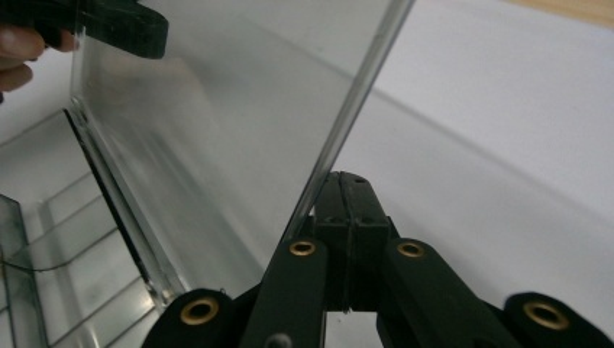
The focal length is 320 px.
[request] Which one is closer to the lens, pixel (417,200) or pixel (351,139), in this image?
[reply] pixel (417,200)
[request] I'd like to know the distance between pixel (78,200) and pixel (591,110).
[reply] 30.7 cm
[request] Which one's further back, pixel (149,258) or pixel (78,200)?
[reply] pixel (78,200)
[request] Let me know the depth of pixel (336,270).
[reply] 7.5 cm
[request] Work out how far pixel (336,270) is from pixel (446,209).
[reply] 9.8 cm
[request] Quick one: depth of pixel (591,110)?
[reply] 16.6 cm
